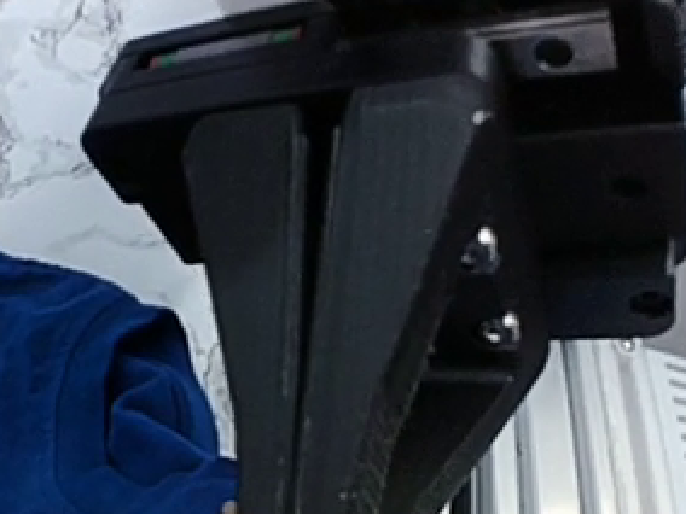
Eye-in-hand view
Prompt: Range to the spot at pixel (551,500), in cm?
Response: 31.5 centimetres.

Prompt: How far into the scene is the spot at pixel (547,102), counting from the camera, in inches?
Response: 4.8 inches.

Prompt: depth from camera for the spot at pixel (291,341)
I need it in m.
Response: 0.102 metres.

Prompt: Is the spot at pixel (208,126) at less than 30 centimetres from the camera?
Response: Yes.

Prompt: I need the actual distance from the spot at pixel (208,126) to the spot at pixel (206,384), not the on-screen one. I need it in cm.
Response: 18.5 centimetres.

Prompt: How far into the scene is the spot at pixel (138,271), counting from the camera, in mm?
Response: 319 millimetres.

